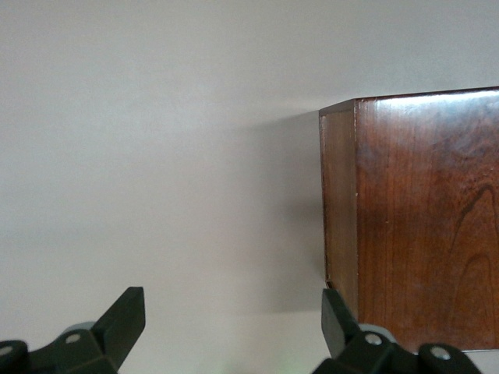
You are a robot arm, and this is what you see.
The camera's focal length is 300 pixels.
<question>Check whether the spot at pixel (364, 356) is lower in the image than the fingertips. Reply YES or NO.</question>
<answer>YES.</answer>
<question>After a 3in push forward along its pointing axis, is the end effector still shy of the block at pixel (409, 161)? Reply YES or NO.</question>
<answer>YES</answer>
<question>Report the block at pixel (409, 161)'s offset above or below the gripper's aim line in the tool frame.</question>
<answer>Move 3.1in up.</answer>
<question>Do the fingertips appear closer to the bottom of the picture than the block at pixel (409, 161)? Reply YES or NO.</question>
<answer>YES.</answer>
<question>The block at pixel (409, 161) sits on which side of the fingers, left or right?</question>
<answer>Right, as far as I can tell.</answer>
